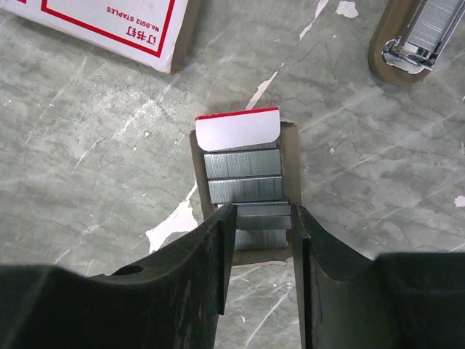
<question>What forward advance puts the fingertips level with the little red box at (142, 28)?
[a] 1.7 cm
[b] 3.0 cm
[c] 5.2 cm
[d] 9.0 cm</question>
<answer>[b]</answer>
<question>Which direction, left or right, aligns the end effector with the little red box at (142, 28)?
[a] right
[b] left</question>
<answer>[b]</answer>
